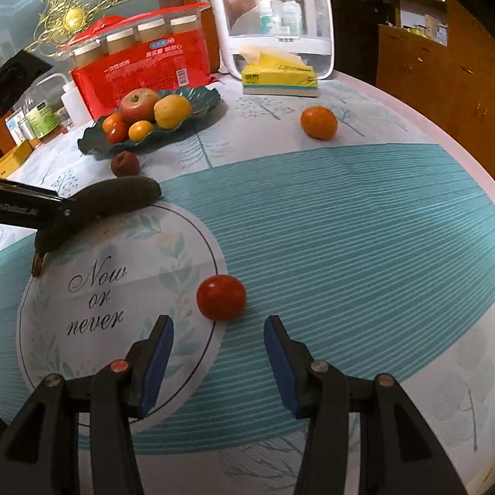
Need the closer of the banana and the small tomato to the camera.
the small tomato
In the real world, how wide is the small tomato? Round it.
about 3 centimetres
Distance from the banana at pixel (x=119, y=199) to the small tomato at pixel (x=221, y=297)? Round it.
about 14 centimetres
